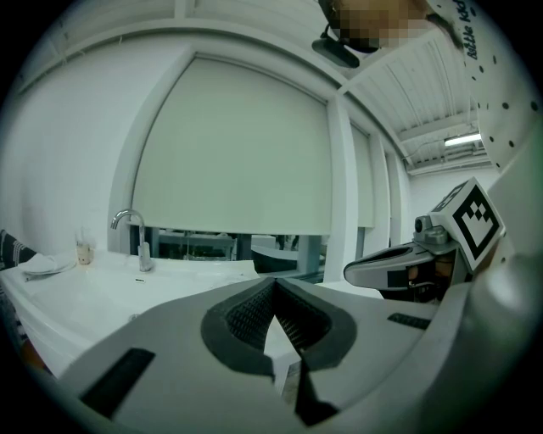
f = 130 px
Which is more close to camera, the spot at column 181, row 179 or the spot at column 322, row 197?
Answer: spot at column 181, row 179
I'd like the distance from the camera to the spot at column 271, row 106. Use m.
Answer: 0.842
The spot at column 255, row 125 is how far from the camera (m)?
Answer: 0.806
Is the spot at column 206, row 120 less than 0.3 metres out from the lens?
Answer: no
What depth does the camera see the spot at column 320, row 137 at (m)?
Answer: 1.026
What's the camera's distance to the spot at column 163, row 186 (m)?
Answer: 0.614
